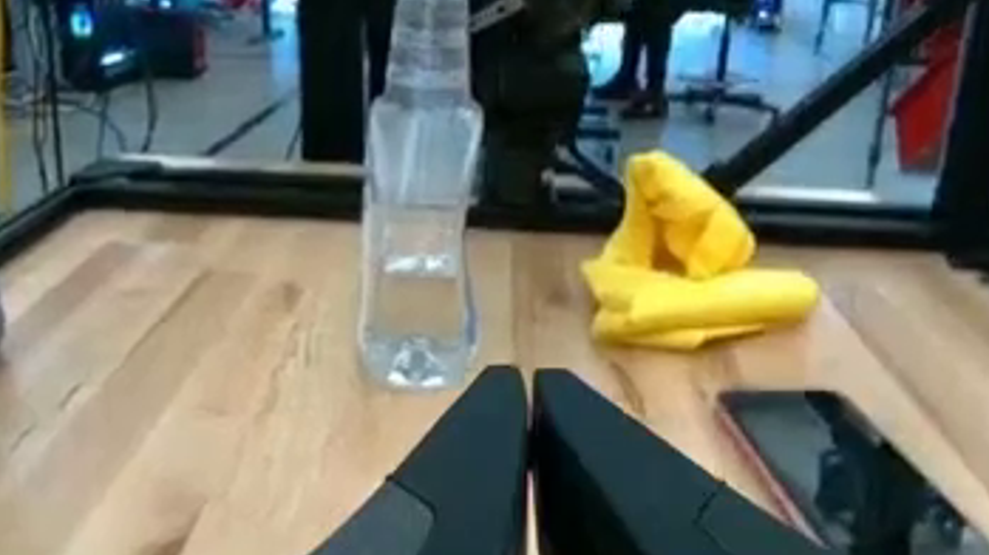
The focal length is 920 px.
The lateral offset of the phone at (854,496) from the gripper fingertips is 7 inches right.
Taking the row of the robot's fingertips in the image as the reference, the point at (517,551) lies below it.
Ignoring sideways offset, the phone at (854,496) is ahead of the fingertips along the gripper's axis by 10 inches.
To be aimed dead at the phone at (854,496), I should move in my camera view down.
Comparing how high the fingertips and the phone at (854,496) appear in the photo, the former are higher.
